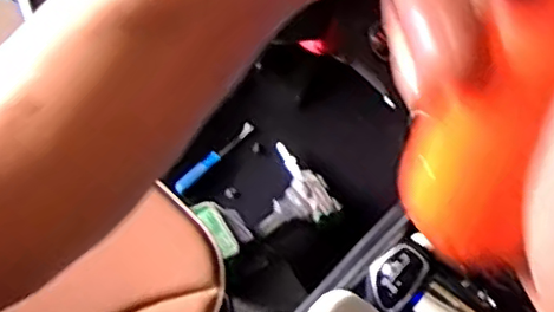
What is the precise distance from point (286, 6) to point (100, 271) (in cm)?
59.3

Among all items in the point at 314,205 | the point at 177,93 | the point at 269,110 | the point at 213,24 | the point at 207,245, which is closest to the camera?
the point at 213,24

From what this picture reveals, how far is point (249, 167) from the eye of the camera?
1.270 meters

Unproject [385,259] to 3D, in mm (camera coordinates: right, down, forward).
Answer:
(96, 92, 630)

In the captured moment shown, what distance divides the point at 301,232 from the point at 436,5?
1.062 metres

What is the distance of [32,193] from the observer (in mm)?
269

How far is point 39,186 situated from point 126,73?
71mm

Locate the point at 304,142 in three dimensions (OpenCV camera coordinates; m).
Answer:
(0.053, -0.026, 1.376)

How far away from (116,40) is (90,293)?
0.572 m

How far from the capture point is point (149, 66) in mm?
221

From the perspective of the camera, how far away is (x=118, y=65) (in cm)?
22.1

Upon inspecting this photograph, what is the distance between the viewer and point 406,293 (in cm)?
61.8

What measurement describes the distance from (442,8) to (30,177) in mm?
188

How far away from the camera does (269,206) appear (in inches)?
46.19

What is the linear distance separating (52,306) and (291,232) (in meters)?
0.491

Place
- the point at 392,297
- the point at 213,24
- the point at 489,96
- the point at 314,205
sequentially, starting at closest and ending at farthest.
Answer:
1. the point at 489,96
2. the point at 213,24
3. the point at 392,297
4. the point at 314,205

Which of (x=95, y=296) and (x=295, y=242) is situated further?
(x=295, y=242)

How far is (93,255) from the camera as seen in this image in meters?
0.741

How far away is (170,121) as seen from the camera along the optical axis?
0.797 feet

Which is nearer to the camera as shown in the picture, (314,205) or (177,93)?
(177,93)

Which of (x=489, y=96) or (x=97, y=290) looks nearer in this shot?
(x=489, y=96)

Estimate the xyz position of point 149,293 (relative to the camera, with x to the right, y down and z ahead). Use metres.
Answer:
(-0.133, 0.143, 0.731)

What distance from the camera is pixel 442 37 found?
4.92 inches
